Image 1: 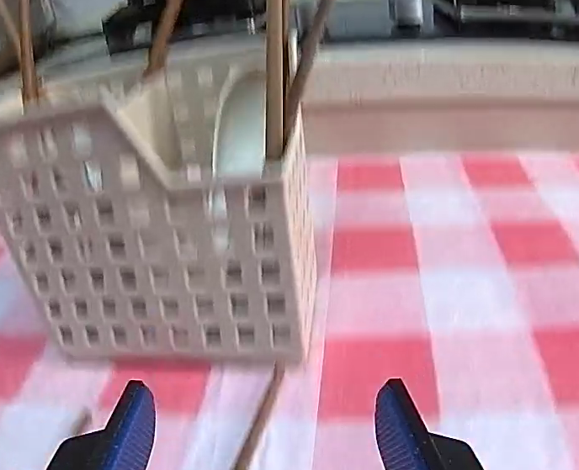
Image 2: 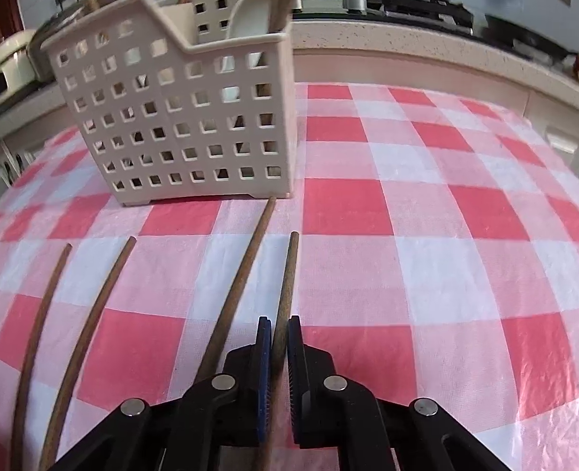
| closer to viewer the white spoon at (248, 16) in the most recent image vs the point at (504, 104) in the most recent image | white spoon at (248, 16) in the most recent image |
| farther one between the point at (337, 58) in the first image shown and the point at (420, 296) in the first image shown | point at (337, 58) in the first image shown |
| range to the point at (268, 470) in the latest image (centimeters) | 8.6 |
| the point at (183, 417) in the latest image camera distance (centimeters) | 6.0 |
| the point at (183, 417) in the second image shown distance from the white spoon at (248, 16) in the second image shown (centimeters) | 21.5 |
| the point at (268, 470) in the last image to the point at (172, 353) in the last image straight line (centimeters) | 7.1 |
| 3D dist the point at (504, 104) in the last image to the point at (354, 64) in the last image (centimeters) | 26.6 |
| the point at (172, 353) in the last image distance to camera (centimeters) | 12.4 |
